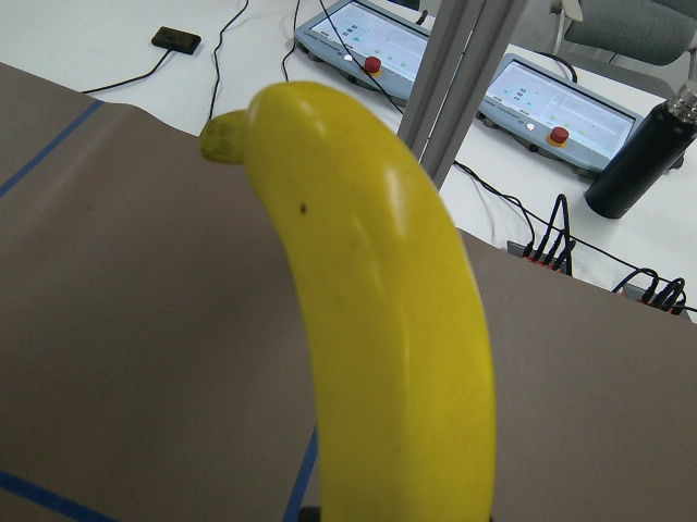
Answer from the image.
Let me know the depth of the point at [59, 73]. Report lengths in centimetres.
81.8
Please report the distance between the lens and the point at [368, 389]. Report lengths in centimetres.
10.9
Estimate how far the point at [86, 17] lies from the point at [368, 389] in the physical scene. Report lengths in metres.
1.057
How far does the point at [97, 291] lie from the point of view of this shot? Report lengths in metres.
0.481
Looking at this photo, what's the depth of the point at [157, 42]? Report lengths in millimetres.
903
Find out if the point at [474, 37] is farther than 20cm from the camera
Yes.
